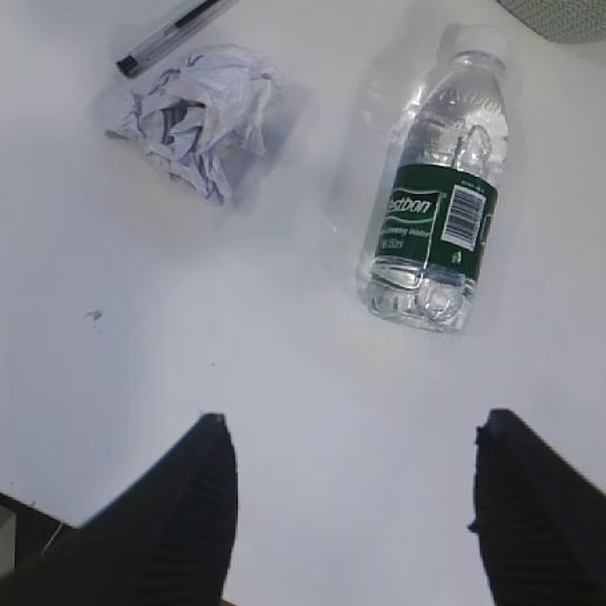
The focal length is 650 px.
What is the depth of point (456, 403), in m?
0.404
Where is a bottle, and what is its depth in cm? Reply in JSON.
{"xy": [424, 271], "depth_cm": 34.3}
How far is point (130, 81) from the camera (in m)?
0.358
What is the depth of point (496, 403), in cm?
41.3
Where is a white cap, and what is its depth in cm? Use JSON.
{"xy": [485, 39], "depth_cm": 37.7}
